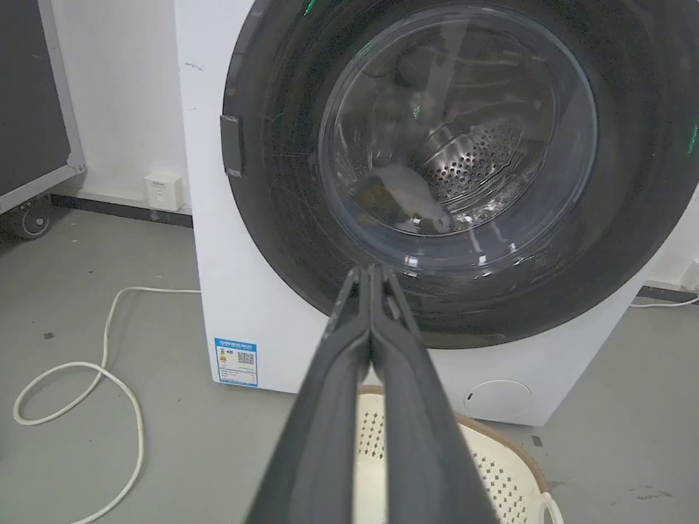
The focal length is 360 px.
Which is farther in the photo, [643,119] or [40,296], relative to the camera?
[40,296]

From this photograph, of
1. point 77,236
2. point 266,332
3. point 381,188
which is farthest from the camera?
point 77,236

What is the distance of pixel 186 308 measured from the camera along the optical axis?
2.804 ft

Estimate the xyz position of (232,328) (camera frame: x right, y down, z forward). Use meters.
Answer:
(-0.184, 0.106, 0.577)

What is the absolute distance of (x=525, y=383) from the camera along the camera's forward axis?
22.72 inches

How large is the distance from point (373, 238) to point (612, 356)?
2.545 ft

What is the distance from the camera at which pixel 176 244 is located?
1.078 m

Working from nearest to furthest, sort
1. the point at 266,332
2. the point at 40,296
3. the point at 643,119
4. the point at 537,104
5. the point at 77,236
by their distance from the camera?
the point at 643,119, the point at 537,104, the point at 266,332, the point at 40,296, the point at 77,236

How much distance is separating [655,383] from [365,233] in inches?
32.86

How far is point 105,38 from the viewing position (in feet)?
2.916

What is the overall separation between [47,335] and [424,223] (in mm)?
802

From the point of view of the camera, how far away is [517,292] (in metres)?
0.430

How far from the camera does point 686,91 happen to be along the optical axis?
0.282 metres

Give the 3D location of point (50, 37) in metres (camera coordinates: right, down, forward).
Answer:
(-0.744, -0.559, 0.873)

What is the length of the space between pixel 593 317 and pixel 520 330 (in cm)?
13.6

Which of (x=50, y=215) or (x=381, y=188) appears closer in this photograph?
(x=381, y=188)

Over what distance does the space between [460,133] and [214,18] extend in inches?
11.38

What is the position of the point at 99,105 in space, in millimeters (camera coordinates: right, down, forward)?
(-687, -430, 988)

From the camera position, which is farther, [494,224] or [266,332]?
[266,332]

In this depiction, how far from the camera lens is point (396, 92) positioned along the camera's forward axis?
1.298ft

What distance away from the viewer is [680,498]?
564 millimetres

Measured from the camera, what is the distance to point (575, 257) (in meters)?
0.397

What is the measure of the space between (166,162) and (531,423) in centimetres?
113.6
